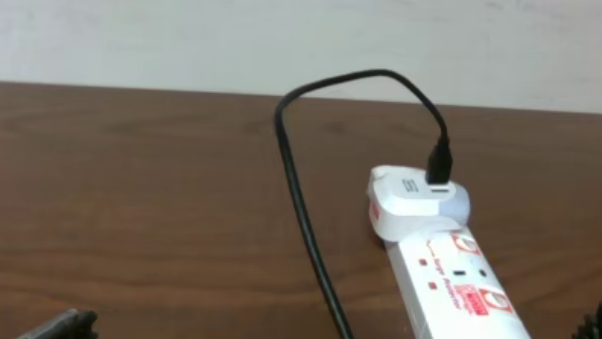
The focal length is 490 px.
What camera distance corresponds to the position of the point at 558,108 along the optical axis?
0.66 meters

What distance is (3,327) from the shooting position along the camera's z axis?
30.2 cm

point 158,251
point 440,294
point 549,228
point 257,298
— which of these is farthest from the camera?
point 549,228

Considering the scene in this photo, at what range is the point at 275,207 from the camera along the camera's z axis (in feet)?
1.40

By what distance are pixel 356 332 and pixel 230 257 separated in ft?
0.36

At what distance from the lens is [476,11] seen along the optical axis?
58.7 cm

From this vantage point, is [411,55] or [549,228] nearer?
[549,228]

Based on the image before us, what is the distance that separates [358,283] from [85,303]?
0.18 m

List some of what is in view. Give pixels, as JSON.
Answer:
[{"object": "charger cable", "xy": [318, 262]}]

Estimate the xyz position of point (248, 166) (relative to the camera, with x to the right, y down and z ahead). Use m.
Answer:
(-0.050, -0.003, 0.481)

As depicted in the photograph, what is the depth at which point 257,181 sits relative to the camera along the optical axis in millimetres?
457

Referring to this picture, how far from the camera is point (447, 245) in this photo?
1.133 ft

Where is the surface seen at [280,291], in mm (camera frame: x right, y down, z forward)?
(-13, 83, 339)

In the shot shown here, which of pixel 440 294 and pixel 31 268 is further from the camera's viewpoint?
pixel 31 268

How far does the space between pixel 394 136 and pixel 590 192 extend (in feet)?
0.69

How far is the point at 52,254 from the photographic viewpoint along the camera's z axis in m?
0.36

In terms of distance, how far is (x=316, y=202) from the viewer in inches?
17.07

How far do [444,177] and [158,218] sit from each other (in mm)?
227
